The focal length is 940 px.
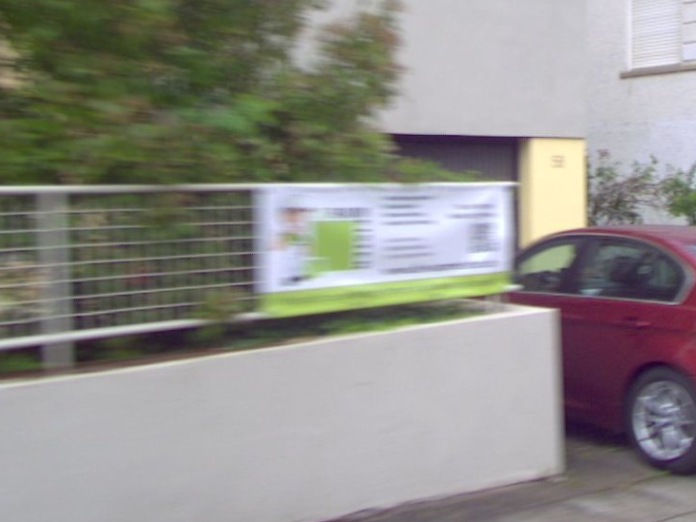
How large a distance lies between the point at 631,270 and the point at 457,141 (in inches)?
139

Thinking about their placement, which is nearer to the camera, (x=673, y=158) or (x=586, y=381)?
(x=586, y=381)

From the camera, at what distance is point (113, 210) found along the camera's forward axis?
4266 mm

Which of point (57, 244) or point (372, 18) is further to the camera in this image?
point (372, 18)

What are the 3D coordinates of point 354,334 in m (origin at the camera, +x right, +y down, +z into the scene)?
(0.04, 0.33, 4.53)

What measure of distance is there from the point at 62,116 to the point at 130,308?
2.74ft

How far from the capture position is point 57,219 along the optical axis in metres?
3.95

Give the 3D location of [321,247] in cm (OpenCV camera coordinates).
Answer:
(-12, -6, 462)

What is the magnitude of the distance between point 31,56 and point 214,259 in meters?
1.16

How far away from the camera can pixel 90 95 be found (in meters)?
4.11

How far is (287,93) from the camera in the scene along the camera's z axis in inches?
198

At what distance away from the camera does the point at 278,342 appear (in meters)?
4.36

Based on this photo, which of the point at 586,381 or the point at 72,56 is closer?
the point at 72,56

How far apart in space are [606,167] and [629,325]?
26.9 ft

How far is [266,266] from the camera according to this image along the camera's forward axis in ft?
14.7

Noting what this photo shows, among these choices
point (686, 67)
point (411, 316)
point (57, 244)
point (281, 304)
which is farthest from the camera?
point (686, 67)

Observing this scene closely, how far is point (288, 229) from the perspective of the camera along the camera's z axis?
14.8 ft

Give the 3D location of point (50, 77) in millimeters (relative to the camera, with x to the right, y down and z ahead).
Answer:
(-1282, -776, 4343)

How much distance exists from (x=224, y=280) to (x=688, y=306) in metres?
2.64

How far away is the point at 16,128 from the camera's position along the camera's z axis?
4.17 meters

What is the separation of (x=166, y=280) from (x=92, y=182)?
592 mm

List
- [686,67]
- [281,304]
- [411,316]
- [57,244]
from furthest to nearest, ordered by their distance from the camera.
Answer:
[686,67] > [411,316] > [281,304] > [57,244]

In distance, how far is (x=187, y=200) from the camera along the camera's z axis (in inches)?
190
